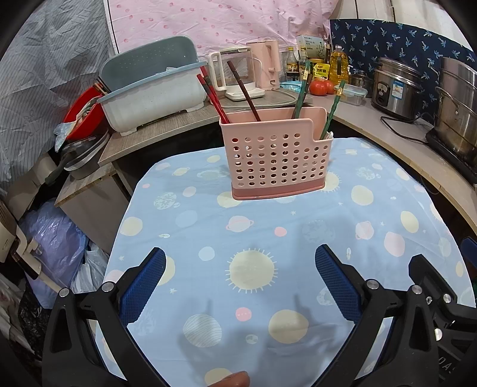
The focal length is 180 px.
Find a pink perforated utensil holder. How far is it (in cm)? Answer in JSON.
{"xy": [276, 155], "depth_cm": 27.9}
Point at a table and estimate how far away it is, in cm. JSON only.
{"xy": [298, 238], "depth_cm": 26.3}
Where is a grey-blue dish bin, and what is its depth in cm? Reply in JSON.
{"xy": [155, 95], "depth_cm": 50.0}
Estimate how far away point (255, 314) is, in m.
0.189
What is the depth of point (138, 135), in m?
0.535
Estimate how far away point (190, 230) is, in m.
0.299
